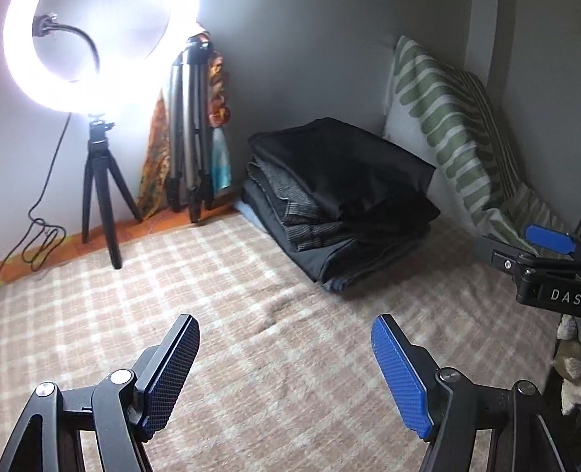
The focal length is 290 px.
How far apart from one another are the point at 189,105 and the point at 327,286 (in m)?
0.32

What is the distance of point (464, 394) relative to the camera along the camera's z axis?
0.06 metres

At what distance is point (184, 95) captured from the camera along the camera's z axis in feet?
1.18

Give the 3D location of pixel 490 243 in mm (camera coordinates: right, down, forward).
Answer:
(134, 4, 158)

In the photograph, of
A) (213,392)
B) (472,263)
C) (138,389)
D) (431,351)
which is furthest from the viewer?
(472,263)

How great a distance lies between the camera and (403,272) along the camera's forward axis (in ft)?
1.32

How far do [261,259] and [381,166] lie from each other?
0.713 ft

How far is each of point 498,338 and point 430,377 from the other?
1.153 ft

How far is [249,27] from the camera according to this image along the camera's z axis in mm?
401

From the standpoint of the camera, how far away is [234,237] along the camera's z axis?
43.2 cm

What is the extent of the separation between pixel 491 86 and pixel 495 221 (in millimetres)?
749

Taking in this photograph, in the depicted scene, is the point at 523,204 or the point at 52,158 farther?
the point at 523,204

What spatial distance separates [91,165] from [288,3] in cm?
44.3

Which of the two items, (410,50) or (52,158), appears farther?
(410,50)

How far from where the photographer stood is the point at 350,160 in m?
0.41

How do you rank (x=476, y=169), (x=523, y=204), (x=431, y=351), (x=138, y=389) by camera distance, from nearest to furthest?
(x=138, y=389) → (x=431, y=351) → (x=476, y=169) → (x=523, y=204)

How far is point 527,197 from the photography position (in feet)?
2.44

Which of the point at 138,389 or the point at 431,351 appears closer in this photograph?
the point at 138,389

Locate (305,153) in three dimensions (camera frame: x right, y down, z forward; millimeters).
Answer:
(22, -122, 415)

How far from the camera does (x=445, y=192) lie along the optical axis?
2.051ft

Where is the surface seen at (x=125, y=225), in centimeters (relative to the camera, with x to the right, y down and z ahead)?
(-28.2, -2.0, 43.2)

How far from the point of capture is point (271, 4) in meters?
0.39

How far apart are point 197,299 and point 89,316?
0.14 m
